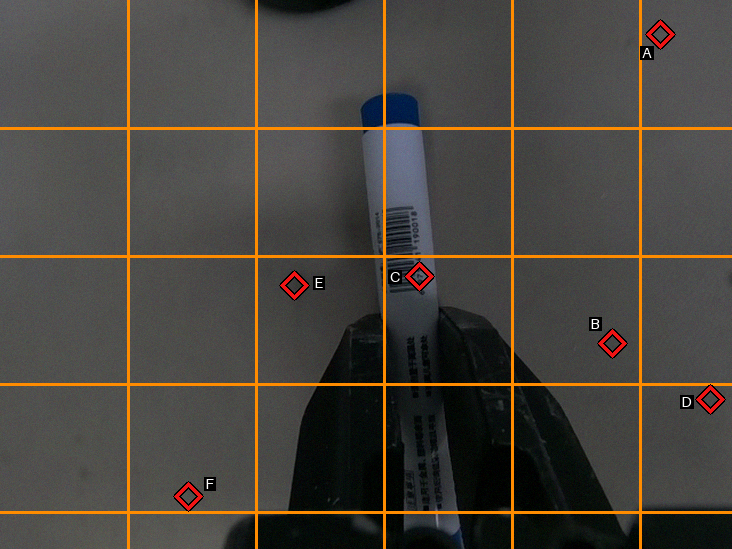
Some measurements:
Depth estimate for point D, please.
Around 96 millimetres.
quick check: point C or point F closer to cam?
Point C, by the look of it.
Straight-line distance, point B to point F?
About 110 millimetres.
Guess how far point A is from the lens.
Point A sits about 103 millimetres away.
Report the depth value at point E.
Approximately 113 millimetres.
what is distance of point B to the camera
101 millimetres, roughly.
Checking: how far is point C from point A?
Straight line: 81 millimetres.
